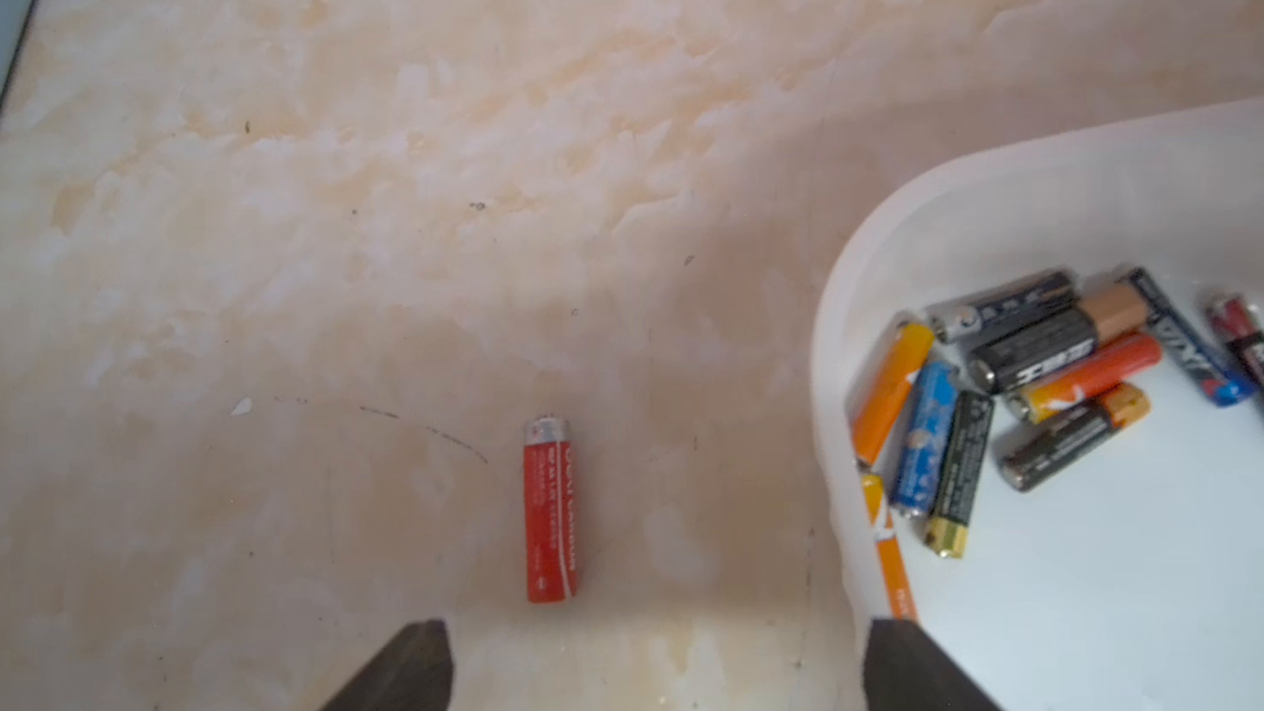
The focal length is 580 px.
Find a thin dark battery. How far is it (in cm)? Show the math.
Position in the image: (1107, 413)
Opposite edges: (1006, 477), (1139, 389)
Span in the image = √((1139 − 1006)² + (477 − 389)²) = 159 px
Actual span ≈ 4.5 cm
Distance from the camera = focal length × actual span / span in the image = 580 × 4.5 / 159 = 16.4 cm
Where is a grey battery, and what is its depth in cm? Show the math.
Position in the image: (1004, 309)
Opposite edges: (934, 332), (1076, 285)
Span in the image = √((1076 − 934)² + (332 − 285)²) = 150 px
Actual span ≈ 4.4 cm
Distance from the camera = focal length × actual span / span in the image = 580 × 4.4 / 150 = 17.0 cm
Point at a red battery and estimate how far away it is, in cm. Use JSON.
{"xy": [551, 492], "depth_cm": 16.6}
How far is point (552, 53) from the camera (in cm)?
22.0
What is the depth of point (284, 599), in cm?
17.5
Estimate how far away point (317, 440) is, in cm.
18.7
